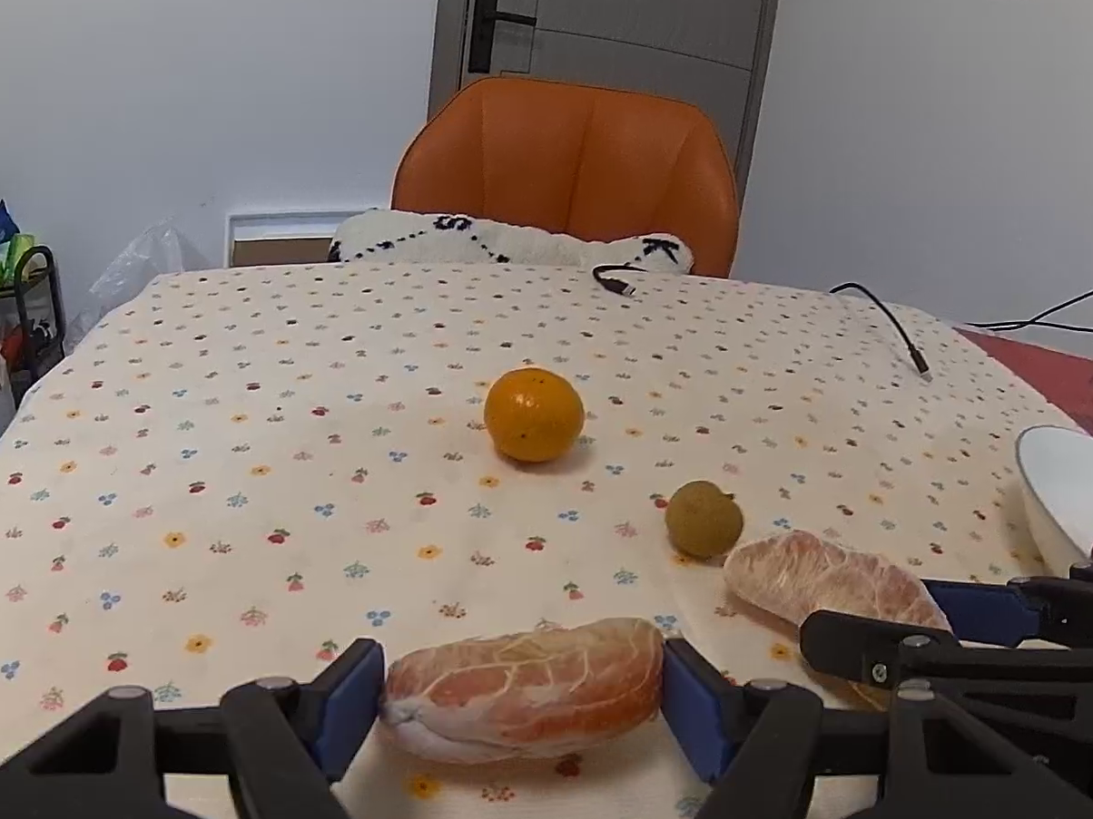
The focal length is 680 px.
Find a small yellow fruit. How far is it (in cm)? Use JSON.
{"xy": [705, 522], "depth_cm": 22.4}
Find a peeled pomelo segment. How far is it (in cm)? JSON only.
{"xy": [524, 695], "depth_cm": 13.5}
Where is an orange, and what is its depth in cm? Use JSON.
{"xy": [534, 408], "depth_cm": 25.6}
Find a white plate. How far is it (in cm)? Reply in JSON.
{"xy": [1078, 482], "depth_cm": 28.5}
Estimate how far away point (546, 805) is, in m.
0.150
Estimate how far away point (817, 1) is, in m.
1.222
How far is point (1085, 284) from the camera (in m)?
0.740
